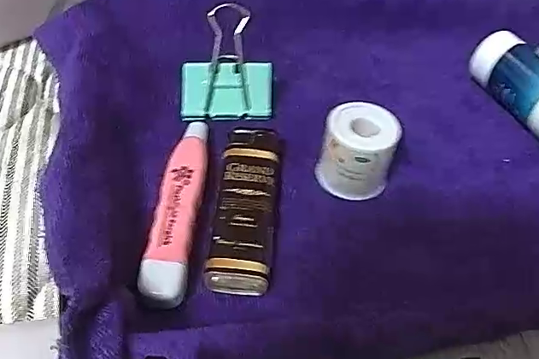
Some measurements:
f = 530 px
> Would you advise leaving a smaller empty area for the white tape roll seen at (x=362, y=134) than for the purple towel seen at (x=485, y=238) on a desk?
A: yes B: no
A: yes
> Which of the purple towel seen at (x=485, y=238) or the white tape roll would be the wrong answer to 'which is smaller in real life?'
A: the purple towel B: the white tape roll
A: the purple towel
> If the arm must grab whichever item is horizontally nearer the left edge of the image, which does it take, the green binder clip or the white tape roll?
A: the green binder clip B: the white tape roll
A: the green binder clip
